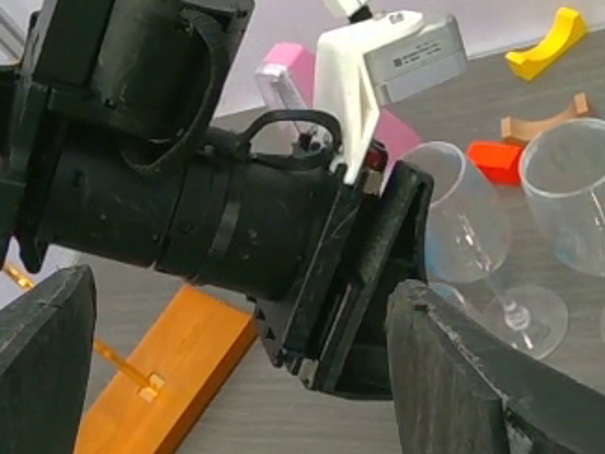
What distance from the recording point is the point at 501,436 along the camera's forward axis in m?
0.082

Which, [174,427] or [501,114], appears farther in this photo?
[501,114]

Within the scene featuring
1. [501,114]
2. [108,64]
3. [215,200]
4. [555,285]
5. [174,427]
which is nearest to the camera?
[108,64]

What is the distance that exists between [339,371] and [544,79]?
53.6 centimetres

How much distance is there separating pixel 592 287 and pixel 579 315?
0.085 ft

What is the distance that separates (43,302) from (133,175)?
177 millimetres

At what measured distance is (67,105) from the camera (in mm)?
272

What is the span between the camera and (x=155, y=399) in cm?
75.9

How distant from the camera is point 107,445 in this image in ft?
2.472

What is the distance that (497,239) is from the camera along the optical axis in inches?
20.66

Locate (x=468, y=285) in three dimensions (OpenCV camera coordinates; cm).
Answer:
(13.2, 4.7, 66.3)

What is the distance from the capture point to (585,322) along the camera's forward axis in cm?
59.8

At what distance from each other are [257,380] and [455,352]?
64.4 centimetres

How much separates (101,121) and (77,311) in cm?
15.7

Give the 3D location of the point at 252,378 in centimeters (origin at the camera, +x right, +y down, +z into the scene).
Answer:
(-4.8, 13.8, 74.0)

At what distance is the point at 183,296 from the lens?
2.735 ft

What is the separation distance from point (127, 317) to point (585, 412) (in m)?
0.845

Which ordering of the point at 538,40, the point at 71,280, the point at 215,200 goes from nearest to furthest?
the point at 71,280
the point at 215,200
the point at 538,40

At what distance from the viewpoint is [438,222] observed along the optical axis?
497 millimetres

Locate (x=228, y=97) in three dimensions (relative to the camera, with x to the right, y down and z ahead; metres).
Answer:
(-0.100, -0.171, 1.054)

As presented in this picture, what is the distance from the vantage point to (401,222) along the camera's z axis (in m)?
0.323

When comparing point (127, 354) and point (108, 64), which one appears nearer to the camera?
point (108, 64)
